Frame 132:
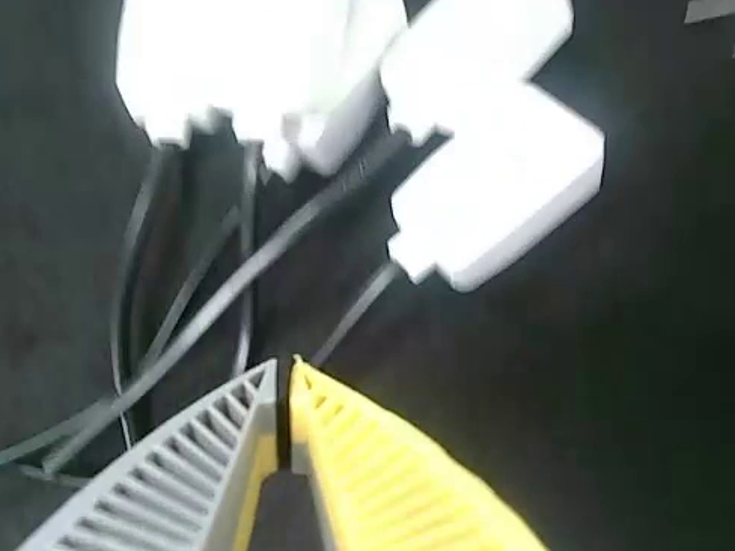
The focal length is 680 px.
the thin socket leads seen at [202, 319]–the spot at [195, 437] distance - 7 cm
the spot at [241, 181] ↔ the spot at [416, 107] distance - 5 cm
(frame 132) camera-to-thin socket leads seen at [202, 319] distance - 17 cm
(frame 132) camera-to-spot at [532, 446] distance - 17 cm
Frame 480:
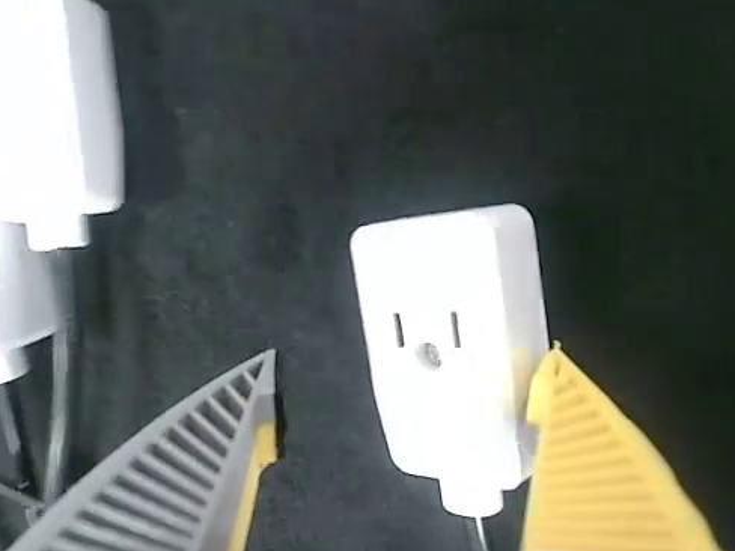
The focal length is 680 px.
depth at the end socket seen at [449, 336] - 12 cm
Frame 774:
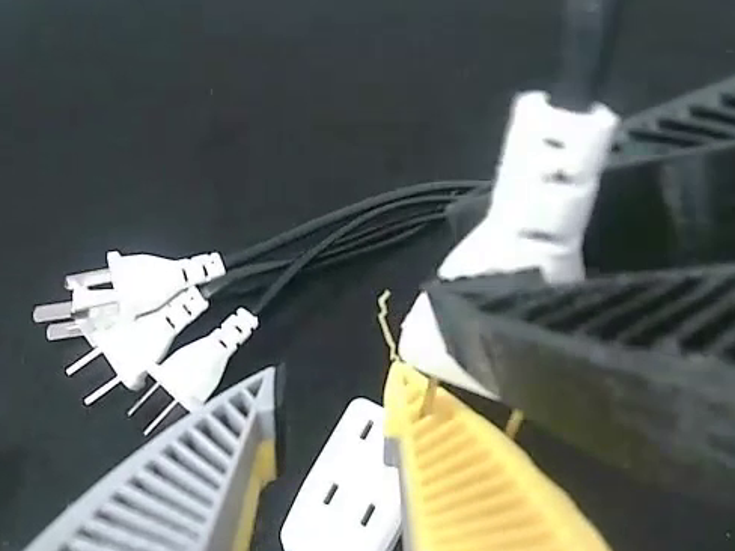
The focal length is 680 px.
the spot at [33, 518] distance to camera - 21 cm
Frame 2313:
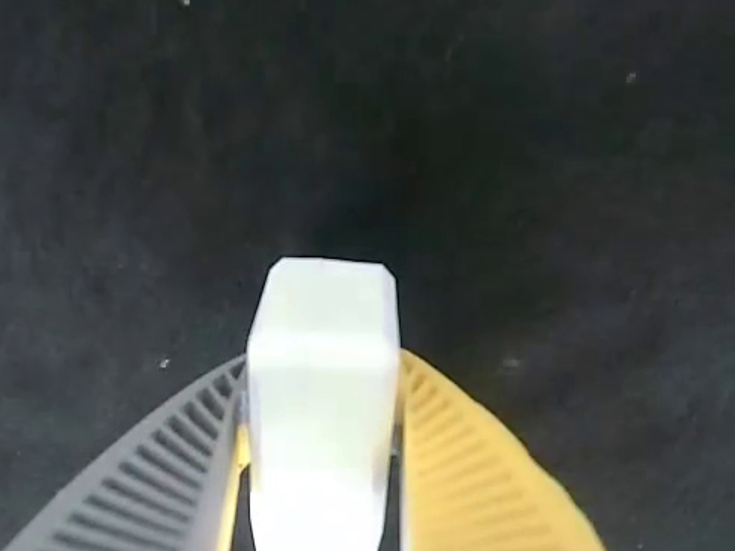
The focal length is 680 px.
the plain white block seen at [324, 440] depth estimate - 11 cm
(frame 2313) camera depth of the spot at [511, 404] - 15 cm
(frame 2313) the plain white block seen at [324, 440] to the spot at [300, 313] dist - 2 cm
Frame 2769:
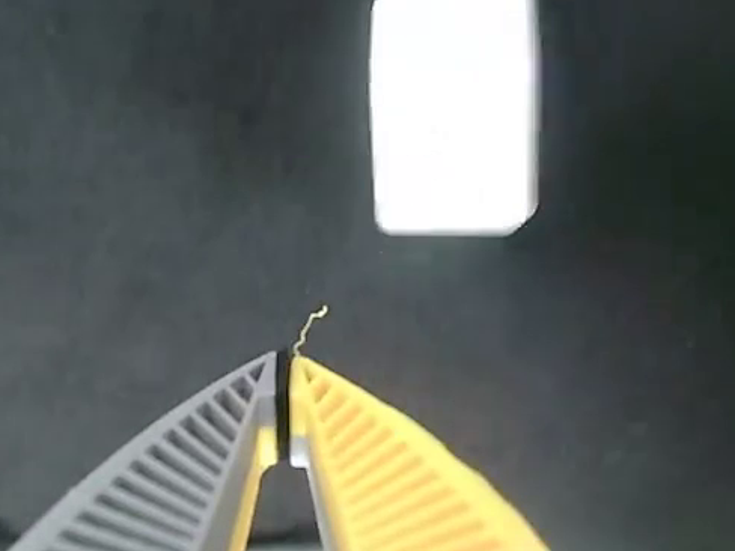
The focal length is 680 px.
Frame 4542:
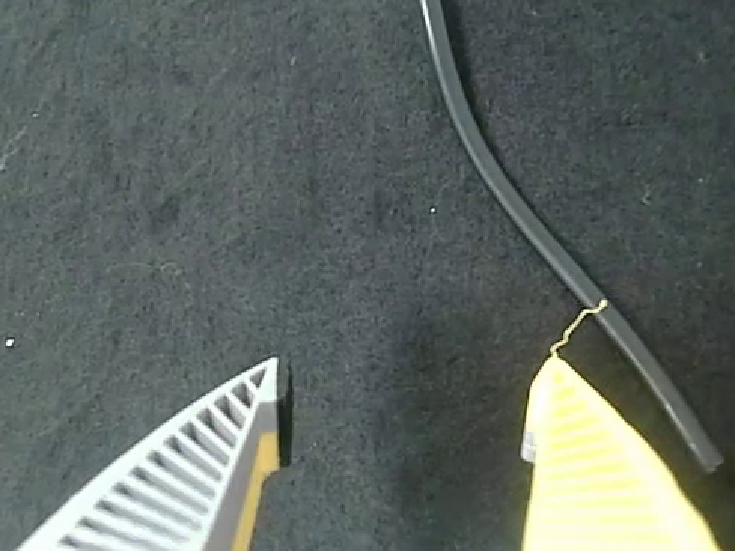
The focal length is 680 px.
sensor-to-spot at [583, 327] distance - 15 cm
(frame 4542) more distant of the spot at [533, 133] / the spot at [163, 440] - The spot at [533, 133]
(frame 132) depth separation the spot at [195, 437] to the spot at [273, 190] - 9 cm
